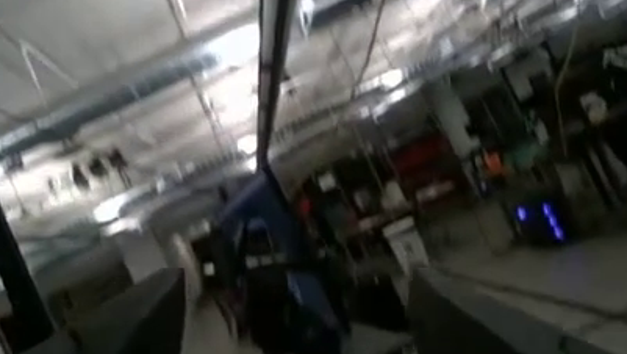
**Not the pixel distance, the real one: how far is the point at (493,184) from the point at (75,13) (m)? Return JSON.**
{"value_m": 4.19}

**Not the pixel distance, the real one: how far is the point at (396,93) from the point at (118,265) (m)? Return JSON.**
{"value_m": 3.38}

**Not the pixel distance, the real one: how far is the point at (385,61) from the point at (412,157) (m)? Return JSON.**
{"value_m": 1.02}

